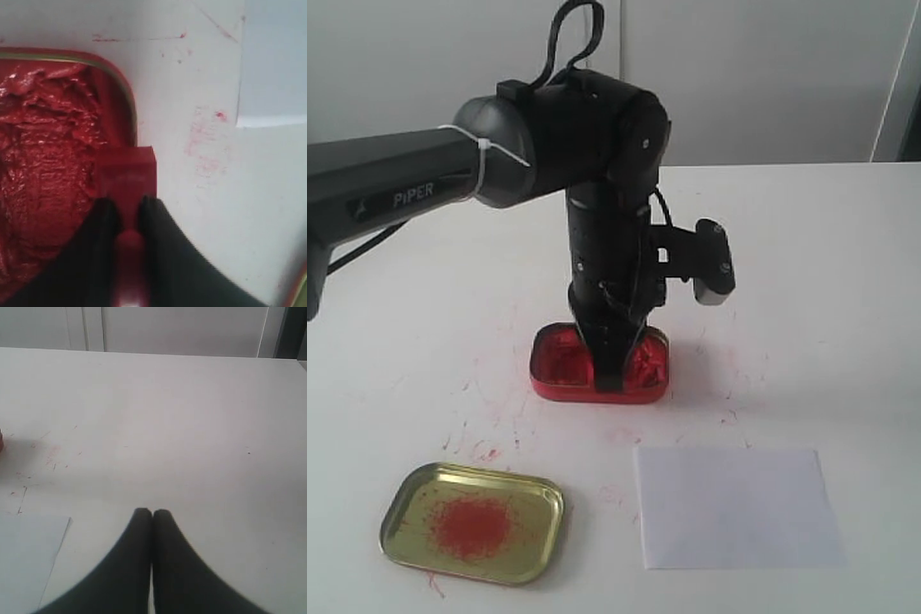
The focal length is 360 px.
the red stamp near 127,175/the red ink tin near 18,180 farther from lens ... The red ink tin.
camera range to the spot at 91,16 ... 14.4 centimeters.
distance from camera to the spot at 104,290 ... 8.9 centimeters.
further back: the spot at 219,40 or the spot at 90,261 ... The spot at 219,40.
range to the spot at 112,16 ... 14.4 centimeters.
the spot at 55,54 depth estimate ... 13.5 centimeters.
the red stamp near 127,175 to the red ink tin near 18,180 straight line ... 7.2 centimeters.
